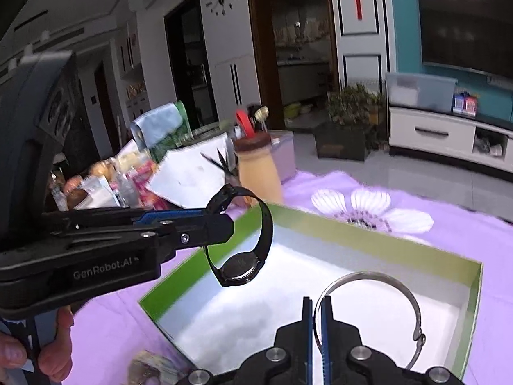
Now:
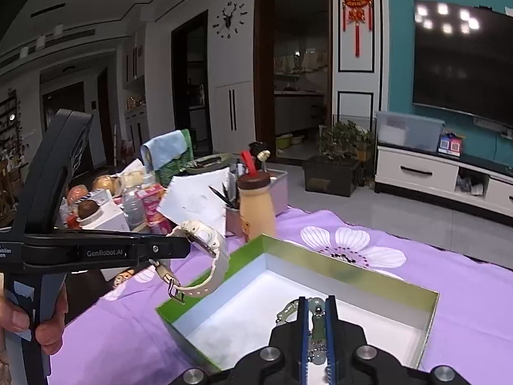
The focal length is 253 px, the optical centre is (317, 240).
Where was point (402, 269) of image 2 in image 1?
[431, 235]
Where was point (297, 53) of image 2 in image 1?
[298, 23]
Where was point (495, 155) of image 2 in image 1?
[512, 115]
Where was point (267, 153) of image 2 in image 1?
[266, 111]
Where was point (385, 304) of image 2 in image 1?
[416, 278]
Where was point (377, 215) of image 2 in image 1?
[394, 179]
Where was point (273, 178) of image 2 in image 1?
[275, 141]
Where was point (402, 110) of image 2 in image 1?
[412, 70]
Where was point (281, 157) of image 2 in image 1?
[290, 127]
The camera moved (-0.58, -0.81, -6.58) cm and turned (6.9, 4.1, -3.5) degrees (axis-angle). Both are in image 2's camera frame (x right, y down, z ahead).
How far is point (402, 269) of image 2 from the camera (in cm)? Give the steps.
In image 1: (431, 235)
Lens distortion: too large to triangulate
Estimated depth ≈ 43.3 cm
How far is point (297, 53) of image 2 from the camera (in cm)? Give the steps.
In image 1: (298, 23)
Lens distortion: too large to triangulate
Estimated depth ≈ 340.8 cm
